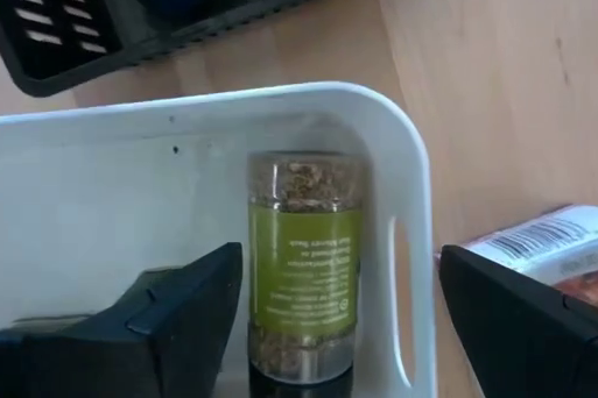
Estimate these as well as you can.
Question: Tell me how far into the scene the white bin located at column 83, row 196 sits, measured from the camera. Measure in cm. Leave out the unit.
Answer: 17.3

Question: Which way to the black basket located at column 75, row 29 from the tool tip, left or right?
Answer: left

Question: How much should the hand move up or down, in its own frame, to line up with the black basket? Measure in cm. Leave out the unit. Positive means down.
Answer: -6.6

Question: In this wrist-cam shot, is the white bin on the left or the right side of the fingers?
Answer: left

